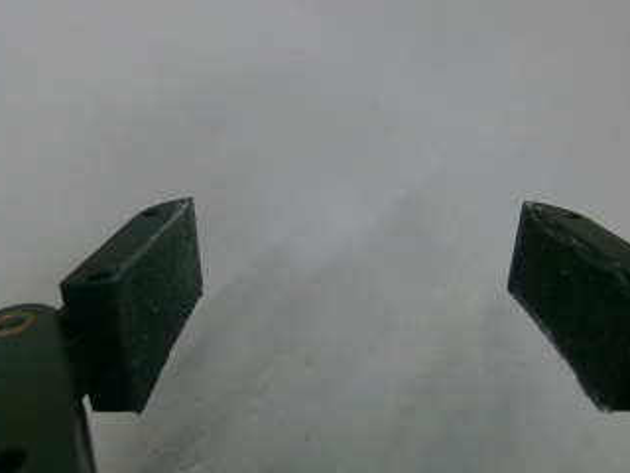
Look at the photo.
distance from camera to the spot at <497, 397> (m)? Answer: 0.122 metres.
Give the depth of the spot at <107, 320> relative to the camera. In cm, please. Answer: 7.2 centimetres.
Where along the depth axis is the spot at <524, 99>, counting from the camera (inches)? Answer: 6.7 inches.
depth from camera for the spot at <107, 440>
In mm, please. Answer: 113 millimetres.
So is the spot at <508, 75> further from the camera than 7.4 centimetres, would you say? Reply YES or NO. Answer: YES.
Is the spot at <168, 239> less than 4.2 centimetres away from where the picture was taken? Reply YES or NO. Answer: NO.
